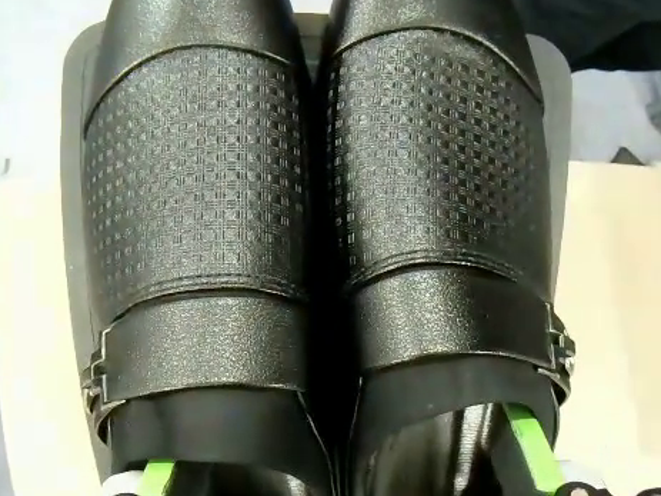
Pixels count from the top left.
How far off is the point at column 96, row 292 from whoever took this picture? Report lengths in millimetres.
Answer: 120
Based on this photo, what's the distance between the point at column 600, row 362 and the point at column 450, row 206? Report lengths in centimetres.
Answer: 26.6
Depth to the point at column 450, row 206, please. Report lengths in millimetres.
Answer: 117
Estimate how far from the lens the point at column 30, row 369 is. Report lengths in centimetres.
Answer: 28.9
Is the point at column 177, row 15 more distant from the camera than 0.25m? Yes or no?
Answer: No
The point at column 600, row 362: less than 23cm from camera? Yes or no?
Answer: No
